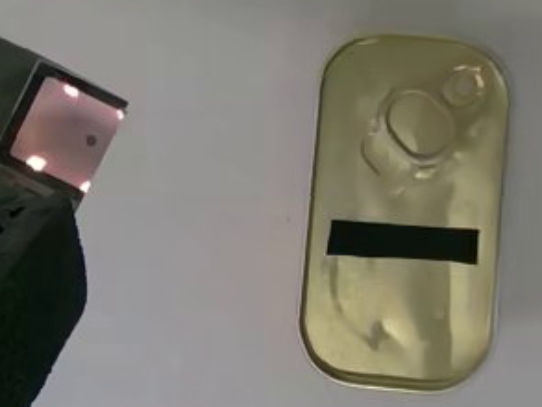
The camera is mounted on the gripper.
In three-dimensional space, how far apart are the scanner @ (61, 130) and the tin @ (406, 308)? Reply in plain English.
About 5.6 inches apart.
Is the scanner @ (61, 130) less than 5.5 inches from the camera? Reply YES or NO.
NO.
The tin @ (406, 308) is how far from the camera? Reply in plain English.
The camera is 10.1 inches from the tin @ (406, 308).
Is it the surface at (50, 239) or the surface at (52, 406) that's closer to the camera? Reply in plain English.
Pretty sure it's the surface at (50, 239).
what is distance of the surface at (422, 113) to the camera
Reply in plain English.
10.1 inches from the camera.
How far into the scene is the surface at (145, 352), counting from the camera? Reply in plain English.
About 10.9 inches from the camera.
In the actual world, the surface at (50, 239) is how far from the surface at (52, 406)? Reply in plain English.
approx 7.5 inches
